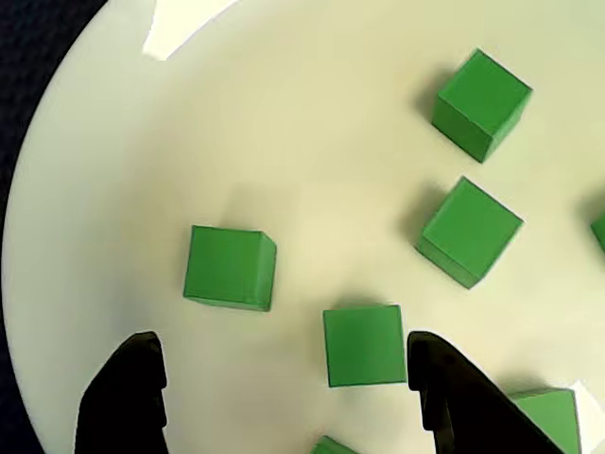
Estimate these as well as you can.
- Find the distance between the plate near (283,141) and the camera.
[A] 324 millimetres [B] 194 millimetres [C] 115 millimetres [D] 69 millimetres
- B
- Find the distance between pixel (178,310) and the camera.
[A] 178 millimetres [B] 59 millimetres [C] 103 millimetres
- A
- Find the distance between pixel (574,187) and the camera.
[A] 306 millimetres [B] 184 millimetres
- B
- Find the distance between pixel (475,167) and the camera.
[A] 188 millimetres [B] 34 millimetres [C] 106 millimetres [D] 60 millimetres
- A
